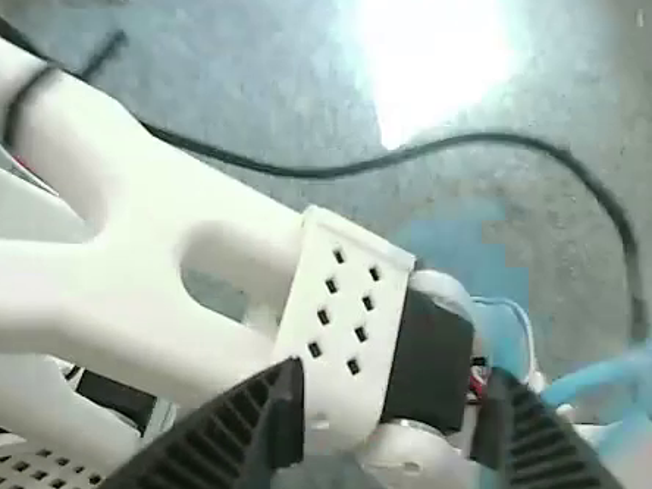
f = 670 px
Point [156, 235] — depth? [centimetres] Approximately 15.8 centimetres
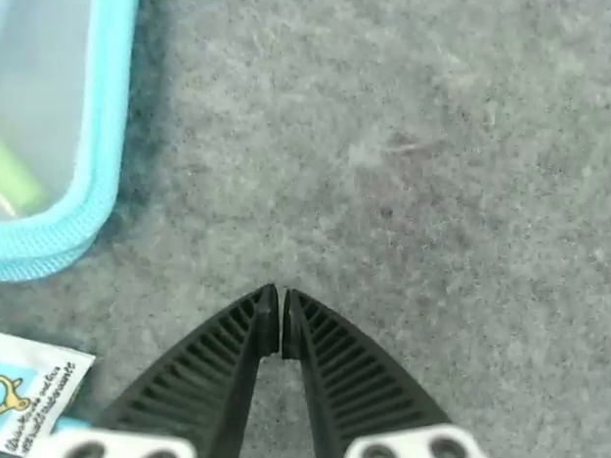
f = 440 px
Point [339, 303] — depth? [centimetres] Approximately 15.0 centimetres
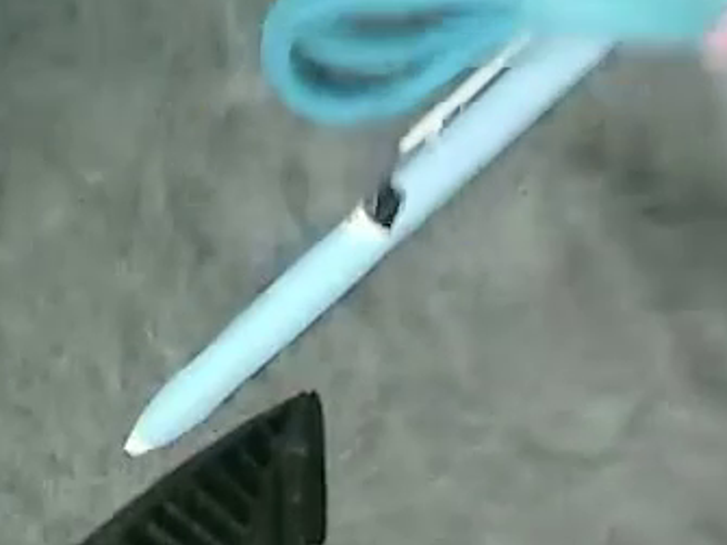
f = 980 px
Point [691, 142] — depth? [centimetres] Approximately 19.3 centimetres
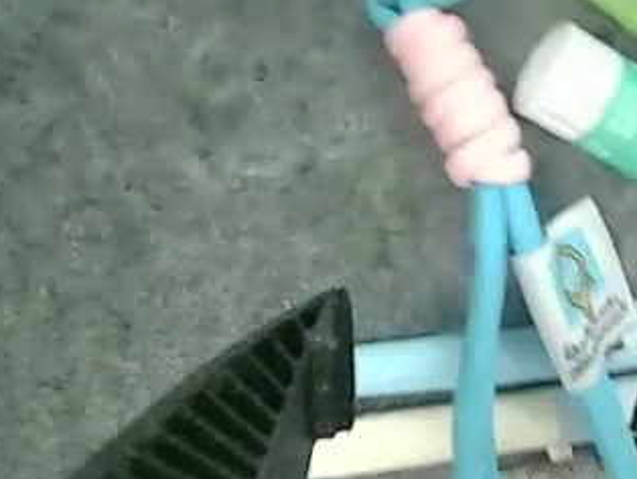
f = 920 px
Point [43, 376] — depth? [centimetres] Approximately 20.3 centimetres
